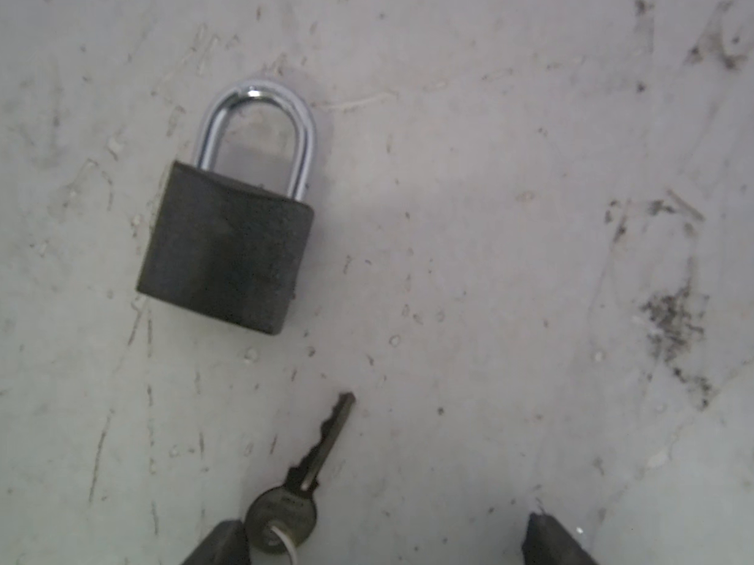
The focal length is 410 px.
If you swept your eyes down from the top edge of the picture, which of the padlock at (228, 240) or the key at (286, 507) would you come to first?
the padlock

Turn the image a quarter turn anticlockwise: which of the key at (286, 507) or the padlock at (228, 240) is then nearer the right-hand edge?
the key

